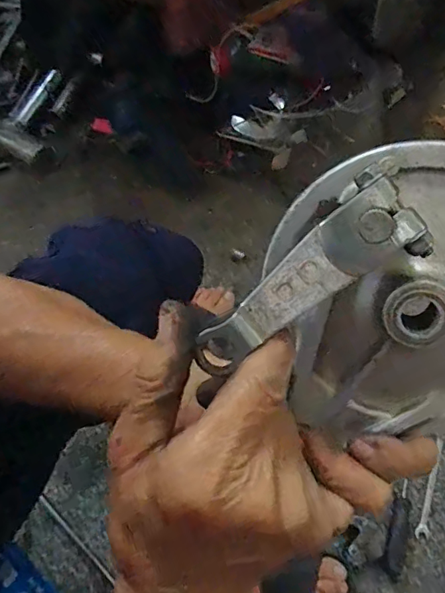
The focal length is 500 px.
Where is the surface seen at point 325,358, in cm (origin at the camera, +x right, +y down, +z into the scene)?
(4.8, 2.8, 22.7)

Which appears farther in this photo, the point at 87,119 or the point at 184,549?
the point at 87,119

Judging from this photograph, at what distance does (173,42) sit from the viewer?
2.709 feet

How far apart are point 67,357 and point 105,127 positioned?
0.710 meters

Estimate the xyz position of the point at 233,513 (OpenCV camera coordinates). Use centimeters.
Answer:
(0.4, 7.2, 16.9)

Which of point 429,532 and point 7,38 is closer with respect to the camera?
point 429,532

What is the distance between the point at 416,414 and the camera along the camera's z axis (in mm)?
226

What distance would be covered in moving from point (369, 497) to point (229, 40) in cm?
71.6

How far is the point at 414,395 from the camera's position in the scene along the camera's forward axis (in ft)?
0.737

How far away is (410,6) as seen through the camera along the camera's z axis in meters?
0.667

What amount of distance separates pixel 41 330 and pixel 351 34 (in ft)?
2.199

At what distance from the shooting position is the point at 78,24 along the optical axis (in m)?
0.847

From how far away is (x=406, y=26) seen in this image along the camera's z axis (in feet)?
2.315

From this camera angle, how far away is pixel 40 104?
876 mm

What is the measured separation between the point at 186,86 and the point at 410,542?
79.0cm

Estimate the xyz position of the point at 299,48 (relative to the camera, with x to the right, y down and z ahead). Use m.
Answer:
(0.122, -0.390, 0.764)

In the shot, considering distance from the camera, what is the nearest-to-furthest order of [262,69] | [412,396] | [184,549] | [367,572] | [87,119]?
1. [184,549]
2. [412,396]
3. [367,572]
4. [262,69]
5. [87,119]

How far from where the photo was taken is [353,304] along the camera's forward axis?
0.704ft

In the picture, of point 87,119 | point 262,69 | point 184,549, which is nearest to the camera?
point 184,549

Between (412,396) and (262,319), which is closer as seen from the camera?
(262,319)

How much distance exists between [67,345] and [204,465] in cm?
14.1

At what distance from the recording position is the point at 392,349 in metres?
0.216
